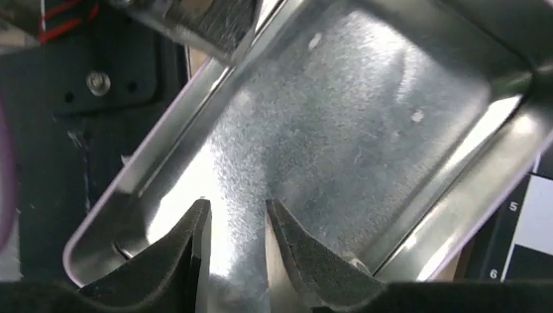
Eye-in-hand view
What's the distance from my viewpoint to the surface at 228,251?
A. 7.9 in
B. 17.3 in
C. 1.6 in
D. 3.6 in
A
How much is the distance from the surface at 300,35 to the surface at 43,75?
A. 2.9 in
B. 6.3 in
B
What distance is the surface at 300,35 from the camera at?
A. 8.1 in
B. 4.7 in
A
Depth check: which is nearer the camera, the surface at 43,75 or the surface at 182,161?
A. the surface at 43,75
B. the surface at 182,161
B
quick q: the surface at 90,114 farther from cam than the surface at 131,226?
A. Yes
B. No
A
